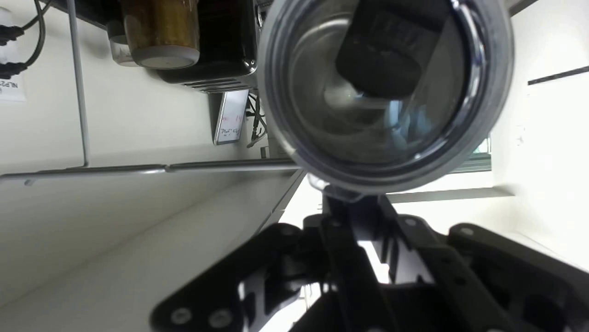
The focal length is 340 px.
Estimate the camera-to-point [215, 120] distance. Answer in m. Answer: 1.18
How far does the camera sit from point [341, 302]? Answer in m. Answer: 0.08
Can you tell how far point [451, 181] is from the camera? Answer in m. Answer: 4.54
